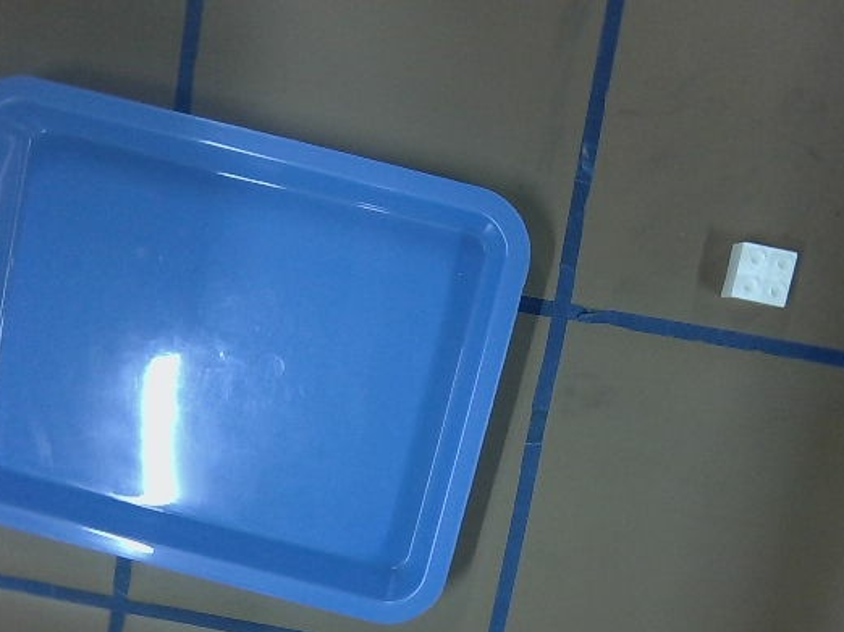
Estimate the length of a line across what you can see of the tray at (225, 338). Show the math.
Real span ~ 26.2 cm
Opposite edges: (153, 562), (261, 132)
Span in pixels = sqrt((261 - 153)**2 + (562 - 132)**2) = 443 px
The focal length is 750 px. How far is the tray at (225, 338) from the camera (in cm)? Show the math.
Depth = focal length * real span / span in pixels = 750 * 26.2 / 443 = 44.4 cm
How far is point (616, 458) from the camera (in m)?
0.47
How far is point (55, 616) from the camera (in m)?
0.50
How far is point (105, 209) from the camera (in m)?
0.46
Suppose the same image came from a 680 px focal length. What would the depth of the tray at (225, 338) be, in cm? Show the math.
Depth = focal length * real span / span in pixels = 680 * 26.2 / 443 = 40.2 cm
